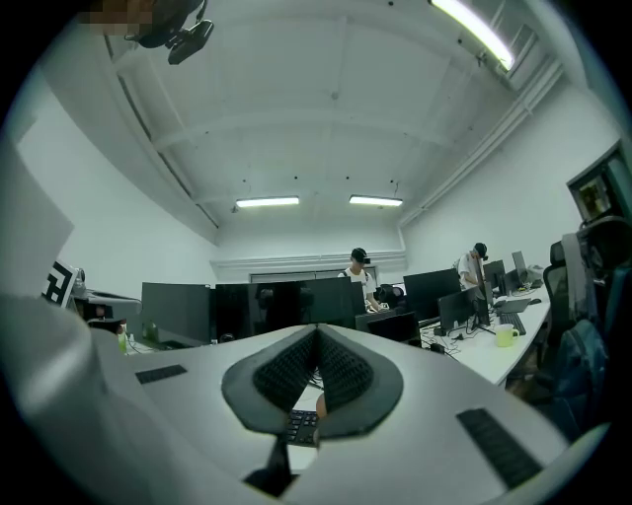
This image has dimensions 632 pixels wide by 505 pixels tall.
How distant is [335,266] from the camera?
3.972m

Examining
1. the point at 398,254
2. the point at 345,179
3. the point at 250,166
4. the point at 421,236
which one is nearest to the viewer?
the point at 250,166

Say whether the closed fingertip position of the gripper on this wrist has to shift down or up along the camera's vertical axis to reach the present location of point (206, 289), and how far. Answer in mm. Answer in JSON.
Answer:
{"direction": "down", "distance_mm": 129}

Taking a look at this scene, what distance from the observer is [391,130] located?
1950 millimetres

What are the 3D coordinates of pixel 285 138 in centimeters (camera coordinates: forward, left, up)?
(207.6, 52.0, 185.7)

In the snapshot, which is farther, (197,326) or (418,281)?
(418,281)

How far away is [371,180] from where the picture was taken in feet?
10.094

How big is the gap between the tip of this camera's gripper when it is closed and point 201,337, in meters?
0.812

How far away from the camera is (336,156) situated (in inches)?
98.17

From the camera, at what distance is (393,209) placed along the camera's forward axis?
3.995m

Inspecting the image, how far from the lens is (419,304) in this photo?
1001 mm

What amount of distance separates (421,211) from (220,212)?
5.217 metres

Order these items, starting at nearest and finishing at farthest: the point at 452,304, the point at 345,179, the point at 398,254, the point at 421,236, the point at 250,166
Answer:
1. the point at 452,304
2. the point at 250,166
3. the point at 345,179
4. the point at 421,236
5. the point at 398,254

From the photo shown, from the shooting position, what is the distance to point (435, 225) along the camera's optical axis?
296.0 cm

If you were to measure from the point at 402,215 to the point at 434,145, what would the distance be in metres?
2.217

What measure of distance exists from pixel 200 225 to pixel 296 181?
8.508ft

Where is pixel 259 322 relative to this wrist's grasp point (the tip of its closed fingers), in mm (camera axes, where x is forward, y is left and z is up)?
(477, 244, -250)

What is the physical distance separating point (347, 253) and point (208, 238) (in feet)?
12.191

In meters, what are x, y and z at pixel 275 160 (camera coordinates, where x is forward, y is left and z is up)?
(2.455, 0.788, 1.694)

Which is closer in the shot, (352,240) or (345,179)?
(345,179)

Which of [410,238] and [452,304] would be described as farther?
[410,238]

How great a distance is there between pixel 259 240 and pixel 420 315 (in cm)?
384.8

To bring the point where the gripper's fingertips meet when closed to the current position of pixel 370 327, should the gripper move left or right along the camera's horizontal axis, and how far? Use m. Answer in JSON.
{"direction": "right", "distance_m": 0.288}

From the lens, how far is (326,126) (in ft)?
6.308

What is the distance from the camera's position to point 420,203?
3.132 m

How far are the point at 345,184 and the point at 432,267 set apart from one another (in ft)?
9.579

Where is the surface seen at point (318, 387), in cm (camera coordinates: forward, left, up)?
(48.9, -0.3, -55.8)
